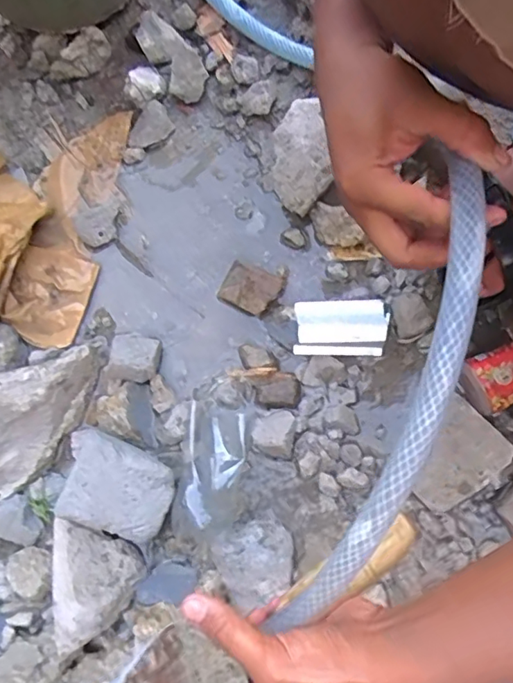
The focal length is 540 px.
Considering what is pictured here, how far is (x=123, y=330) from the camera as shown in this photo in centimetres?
59.0

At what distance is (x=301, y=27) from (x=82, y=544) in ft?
1.93

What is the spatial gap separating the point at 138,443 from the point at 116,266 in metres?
0.20

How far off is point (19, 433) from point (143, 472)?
0.462ft

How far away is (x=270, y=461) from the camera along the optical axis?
1.808ft

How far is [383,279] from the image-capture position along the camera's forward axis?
22.35 inches

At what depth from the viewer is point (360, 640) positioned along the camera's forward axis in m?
0.30

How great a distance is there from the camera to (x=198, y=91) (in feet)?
2.00

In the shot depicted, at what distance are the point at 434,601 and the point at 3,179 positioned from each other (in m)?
0.60

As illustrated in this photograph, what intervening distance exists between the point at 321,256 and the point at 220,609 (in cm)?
37.5

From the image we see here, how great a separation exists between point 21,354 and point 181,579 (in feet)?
0.96

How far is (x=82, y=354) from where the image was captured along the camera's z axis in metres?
0.55

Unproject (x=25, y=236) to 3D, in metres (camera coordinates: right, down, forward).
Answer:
(-0.247, -0.112, 0.574)

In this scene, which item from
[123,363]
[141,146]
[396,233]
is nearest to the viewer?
[396,233]

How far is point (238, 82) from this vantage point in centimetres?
60.1

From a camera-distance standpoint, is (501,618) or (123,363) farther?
(123,363)

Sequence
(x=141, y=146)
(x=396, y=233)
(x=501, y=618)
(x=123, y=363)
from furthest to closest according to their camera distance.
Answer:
(x=141, y=146), (x=123, y=363), (x=396, y=233), (x=501, y=618)

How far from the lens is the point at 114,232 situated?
598 millimetres

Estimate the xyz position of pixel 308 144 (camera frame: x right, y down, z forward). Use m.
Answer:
(0.053, -0.202, 0.550)

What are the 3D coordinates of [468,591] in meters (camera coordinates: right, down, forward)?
(0.117, 0.139, 0.298)

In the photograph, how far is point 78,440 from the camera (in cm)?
56.4

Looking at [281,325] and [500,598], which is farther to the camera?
[281,325]

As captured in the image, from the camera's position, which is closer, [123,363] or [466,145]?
[466,145]
